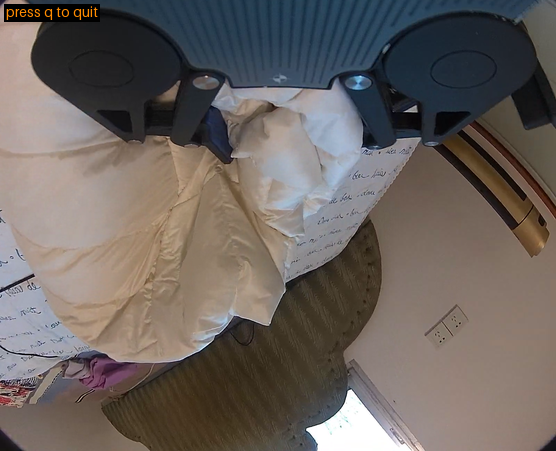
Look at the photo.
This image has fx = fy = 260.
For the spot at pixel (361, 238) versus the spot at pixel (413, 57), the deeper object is the spot at pixel (361, 238).
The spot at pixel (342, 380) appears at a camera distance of 82.3cm.
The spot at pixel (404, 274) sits 89.4cm from the camera.
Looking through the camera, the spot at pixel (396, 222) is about 95.4cm away.
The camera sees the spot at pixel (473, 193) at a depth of 86.1cm.
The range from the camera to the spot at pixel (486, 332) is 69.9cm.
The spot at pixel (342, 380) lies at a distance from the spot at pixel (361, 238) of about 55.9cm.
